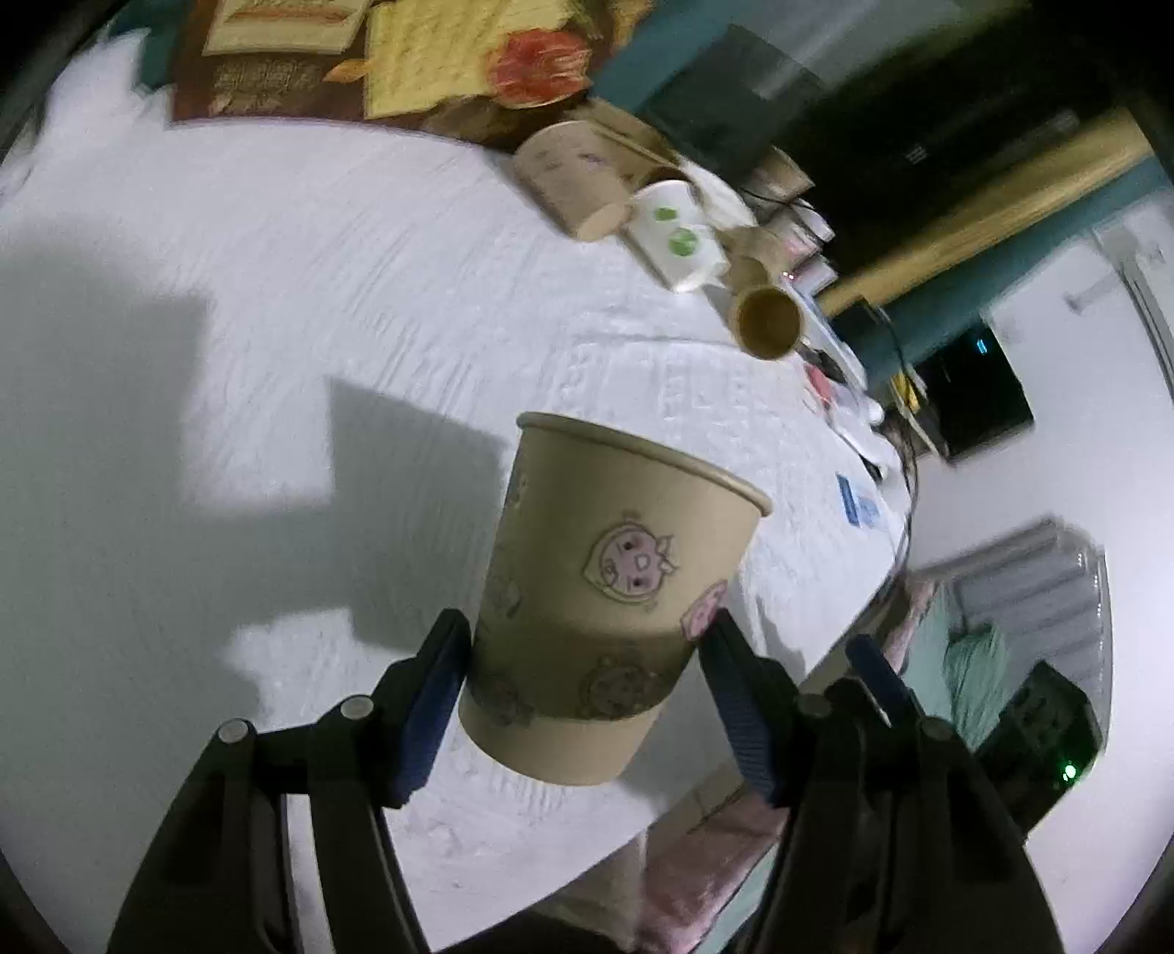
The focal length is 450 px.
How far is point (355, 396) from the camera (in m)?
0.17
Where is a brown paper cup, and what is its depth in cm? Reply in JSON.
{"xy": [621, 541], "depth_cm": 8.8}
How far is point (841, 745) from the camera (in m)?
0.06
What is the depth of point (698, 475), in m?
0.09
